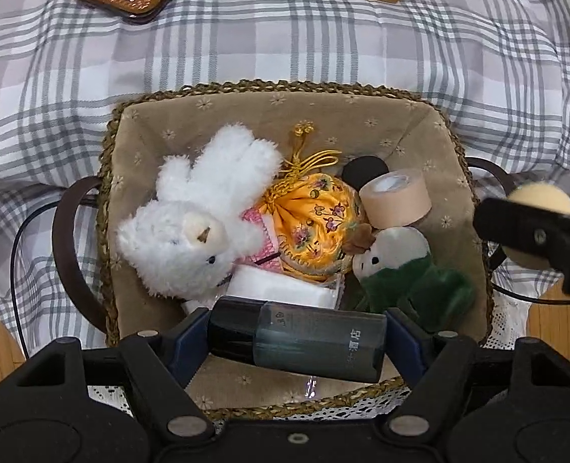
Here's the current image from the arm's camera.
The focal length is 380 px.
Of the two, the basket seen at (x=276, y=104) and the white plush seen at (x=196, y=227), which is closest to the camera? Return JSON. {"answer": "white plush"}
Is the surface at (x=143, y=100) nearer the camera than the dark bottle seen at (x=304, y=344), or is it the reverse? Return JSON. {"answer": "dark bottle seen at (x=304, y=344)"}
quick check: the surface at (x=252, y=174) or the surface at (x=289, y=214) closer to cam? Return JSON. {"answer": "surface at (x=252, y=174)"}
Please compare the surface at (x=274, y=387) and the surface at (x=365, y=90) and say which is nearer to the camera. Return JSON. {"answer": "surface at (x=274, y=387)"}
